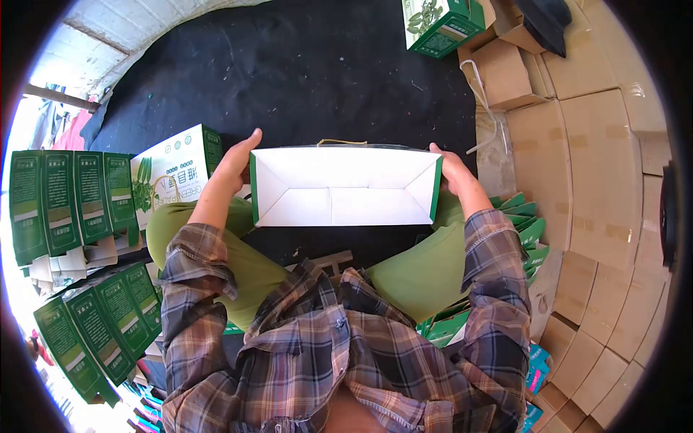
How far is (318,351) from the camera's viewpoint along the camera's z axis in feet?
0.72

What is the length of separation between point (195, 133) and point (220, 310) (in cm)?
52.3

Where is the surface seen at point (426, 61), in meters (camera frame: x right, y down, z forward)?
(0.305, -0.547, 0.602)

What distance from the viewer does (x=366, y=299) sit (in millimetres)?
373

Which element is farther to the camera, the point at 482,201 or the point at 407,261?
the point at 407,261

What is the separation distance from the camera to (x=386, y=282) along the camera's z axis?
428 millimetres

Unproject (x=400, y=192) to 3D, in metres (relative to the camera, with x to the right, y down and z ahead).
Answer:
(0.111, -0.042, 0.399)

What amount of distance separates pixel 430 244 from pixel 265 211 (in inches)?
12.60

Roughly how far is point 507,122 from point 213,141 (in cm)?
117.3

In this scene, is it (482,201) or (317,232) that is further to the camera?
(317,232)

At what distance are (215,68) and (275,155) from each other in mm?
619

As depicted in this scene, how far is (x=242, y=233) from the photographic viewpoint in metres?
0.60

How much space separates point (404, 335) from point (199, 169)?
63.4 cm

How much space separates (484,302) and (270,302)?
35.9 cm

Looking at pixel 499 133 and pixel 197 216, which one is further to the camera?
pixel 499 133

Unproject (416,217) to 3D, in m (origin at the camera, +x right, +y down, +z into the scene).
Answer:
(0.147, 0.005, 0.412)

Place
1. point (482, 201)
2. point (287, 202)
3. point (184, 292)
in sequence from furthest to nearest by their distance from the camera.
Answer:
point (287, 202), point (482, 201), point (184, 292)

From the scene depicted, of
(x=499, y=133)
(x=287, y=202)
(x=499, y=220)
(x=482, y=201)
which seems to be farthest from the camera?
(x=499, y=133)

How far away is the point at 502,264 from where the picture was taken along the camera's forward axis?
0.770 ft

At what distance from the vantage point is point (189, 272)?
0.23 m

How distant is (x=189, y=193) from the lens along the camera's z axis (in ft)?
1.76

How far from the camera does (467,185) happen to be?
332 mm

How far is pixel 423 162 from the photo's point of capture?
381 mm
